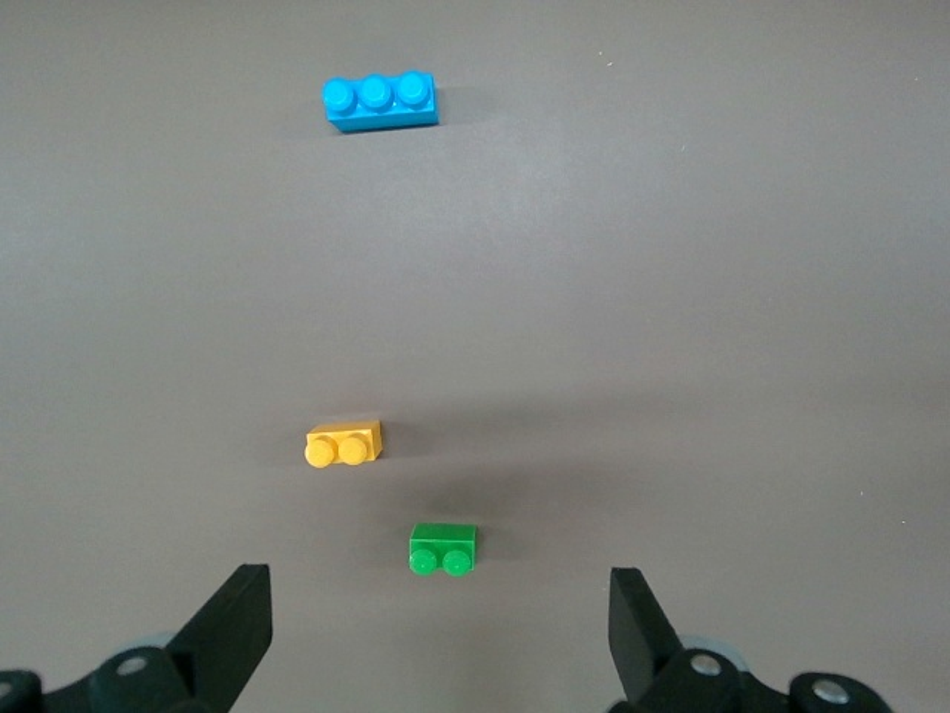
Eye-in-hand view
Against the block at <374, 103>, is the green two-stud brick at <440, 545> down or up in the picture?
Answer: down
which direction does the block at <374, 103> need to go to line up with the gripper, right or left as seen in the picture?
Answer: right
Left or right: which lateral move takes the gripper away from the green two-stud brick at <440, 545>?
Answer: right
